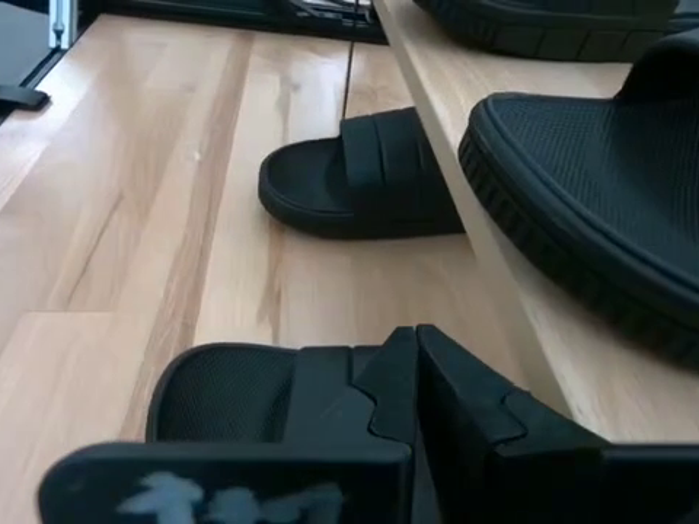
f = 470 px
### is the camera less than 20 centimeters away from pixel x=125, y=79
no

